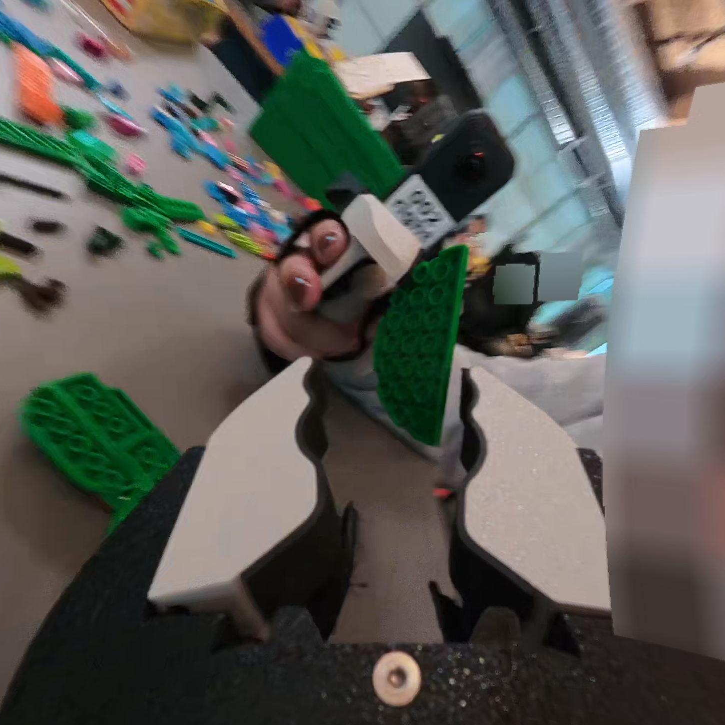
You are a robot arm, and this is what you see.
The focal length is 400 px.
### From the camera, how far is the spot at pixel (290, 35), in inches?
approx. 62.8 inches

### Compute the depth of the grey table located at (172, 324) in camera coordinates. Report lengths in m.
approx. 0.241 meters

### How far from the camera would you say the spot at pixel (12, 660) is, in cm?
approx. 10.9 centimeters

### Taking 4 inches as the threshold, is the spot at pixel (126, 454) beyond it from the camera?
yes

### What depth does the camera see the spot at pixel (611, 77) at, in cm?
approx. 418.2 centimeters

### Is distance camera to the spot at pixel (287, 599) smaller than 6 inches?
yes

